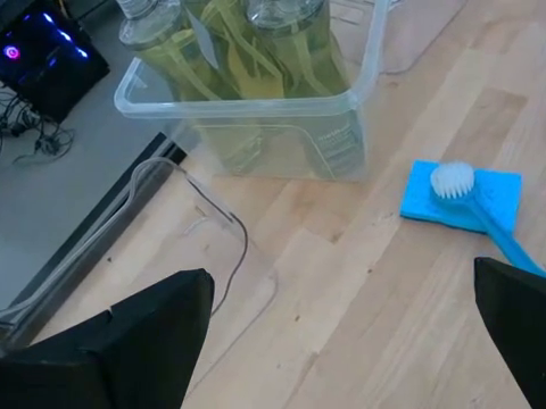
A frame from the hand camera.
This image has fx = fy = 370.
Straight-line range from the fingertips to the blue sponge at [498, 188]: 30 cm.
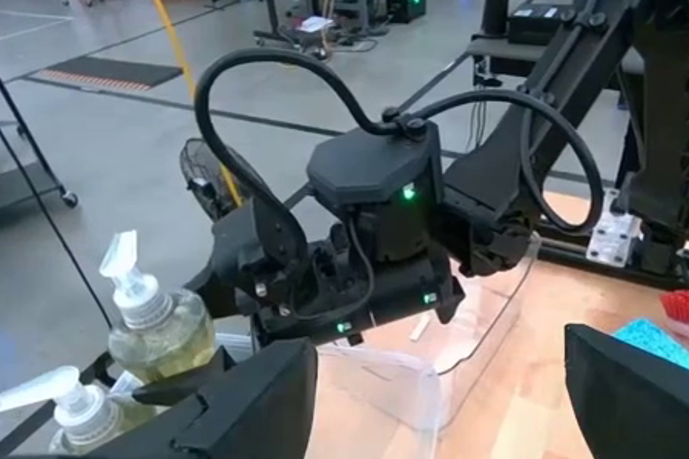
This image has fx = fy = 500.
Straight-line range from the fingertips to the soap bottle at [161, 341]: 25 cm.
